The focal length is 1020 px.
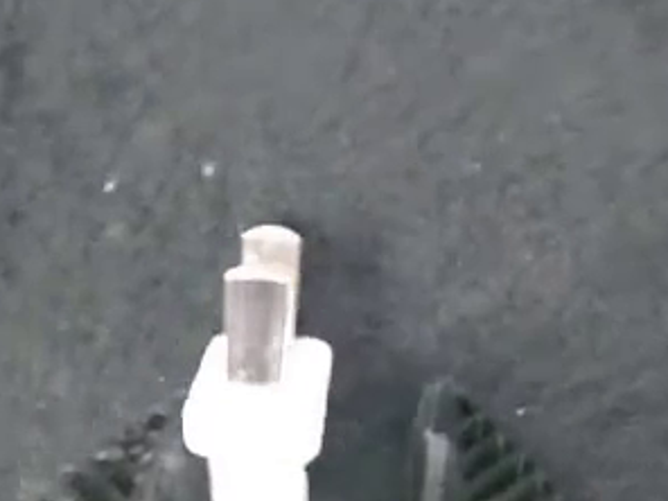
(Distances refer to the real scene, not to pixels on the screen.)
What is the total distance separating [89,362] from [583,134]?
6.3cm

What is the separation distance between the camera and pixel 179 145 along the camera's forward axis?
0.112m

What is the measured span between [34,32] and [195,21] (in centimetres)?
1.7

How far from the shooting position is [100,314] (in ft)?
0.390

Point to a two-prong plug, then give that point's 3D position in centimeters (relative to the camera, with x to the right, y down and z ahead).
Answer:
(258,398), at (-0.8, 1.5, 10.6)

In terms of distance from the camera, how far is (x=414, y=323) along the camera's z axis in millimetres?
121

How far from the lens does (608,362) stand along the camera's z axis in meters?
0.124

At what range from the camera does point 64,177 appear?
11.3 centimetres

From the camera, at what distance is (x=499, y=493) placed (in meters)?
0.105

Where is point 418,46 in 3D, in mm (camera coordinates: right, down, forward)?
(9, -22, 110)

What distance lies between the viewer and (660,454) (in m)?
0.129

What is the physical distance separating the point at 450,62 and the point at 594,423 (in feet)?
0.159

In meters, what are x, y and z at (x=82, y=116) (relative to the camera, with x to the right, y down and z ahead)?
(-0.027, -0.015, 0.111)

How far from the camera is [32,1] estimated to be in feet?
0.350

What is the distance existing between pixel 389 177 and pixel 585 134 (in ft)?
0.072
